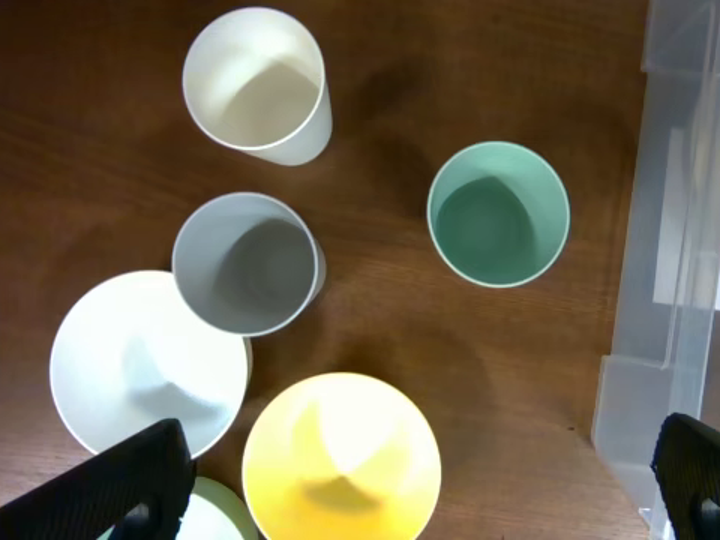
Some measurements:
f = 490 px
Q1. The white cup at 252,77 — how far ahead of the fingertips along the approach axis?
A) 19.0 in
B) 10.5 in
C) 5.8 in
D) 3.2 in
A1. B

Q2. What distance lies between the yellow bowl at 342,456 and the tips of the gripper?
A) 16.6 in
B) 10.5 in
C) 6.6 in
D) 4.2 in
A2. B

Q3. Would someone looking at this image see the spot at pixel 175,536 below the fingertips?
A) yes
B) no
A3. A

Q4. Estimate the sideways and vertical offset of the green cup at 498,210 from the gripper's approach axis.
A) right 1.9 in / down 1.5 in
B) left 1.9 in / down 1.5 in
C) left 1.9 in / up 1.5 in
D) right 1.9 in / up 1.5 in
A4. A

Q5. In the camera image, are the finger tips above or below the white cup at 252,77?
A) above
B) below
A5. B

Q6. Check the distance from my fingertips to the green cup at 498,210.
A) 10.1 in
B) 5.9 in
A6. A

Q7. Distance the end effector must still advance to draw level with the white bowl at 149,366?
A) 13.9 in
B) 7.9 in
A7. B

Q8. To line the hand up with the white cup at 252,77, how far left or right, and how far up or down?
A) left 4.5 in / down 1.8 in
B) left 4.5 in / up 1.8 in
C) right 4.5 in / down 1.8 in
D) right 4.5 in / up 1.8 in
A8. B

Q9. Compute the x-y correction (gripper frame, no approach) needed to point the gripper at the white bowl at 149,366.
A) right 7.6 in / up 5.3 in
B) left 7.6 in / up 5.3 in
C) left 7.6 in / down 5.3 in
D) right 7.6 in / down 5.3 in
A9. C

